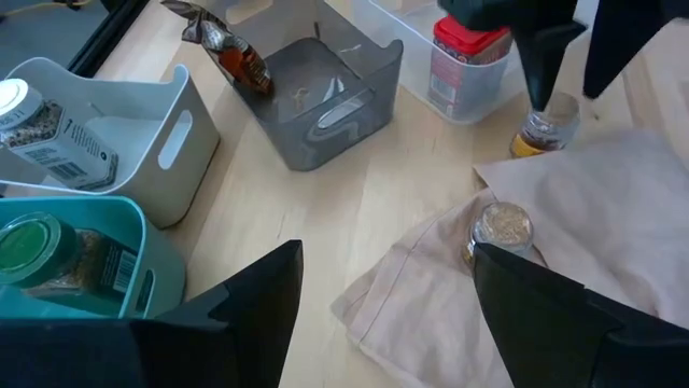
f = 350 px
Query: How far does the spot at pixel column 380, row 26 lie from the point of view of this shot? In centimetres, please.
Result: It's about 34.0 centimetres away.
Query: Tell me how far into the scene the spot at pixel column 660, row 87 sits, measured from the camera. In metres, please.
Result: 0.344 metres, roughly.
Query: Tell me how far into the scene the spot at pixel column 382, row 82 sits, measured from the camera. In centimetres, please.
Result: It's about 29.8 centimetres away.
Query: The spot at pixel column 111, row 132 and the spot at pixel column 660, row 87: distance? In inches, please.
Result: ~23.0 inches
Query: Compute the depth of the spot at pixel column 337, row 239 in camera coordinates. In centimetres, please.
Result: The camera is 30.2 centimetres from the spot at pixel column 337, row 239.
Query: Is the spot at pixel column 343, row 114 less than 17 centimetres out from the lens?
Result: No
